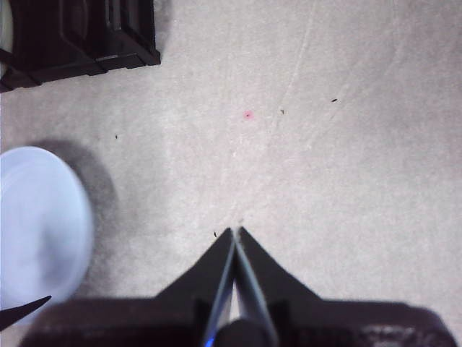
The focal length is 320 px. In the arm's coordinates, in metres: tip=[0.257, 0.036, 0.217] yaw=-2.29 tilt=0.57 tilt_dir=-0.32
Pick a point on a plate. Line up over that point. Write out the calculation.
Plate: pixel (36, 223)
Where the gripper would land: (282, 227)
Error right in the image ≈ -0.301 m
Error up in the image ≈ -0.001 m
Image right, in the arm's axes = (cos(yaw), sin(yaw)) = (cos(-2.29), sin(-2.29)) = (-0.659, -0.752)
Image up, in the arm's axes = (-sin(yaw), cos(yaw)) = (0.752, -0.659)
Move = error right × image right + error up × image up = -0.301 × (-0.659, -0.752) + (-0.001) × (0.752, -0.659) = (0.198, 0.227) m
Target = tip + move = (0.257, 0.036) + (0.198, 0.227) = (0.455, 0.263) m
Distance to move = √(0.198² + 0.227²) = 0.301 m
Already lined up (within 0.02 m)? 0.301 ≥ 0.02, so no
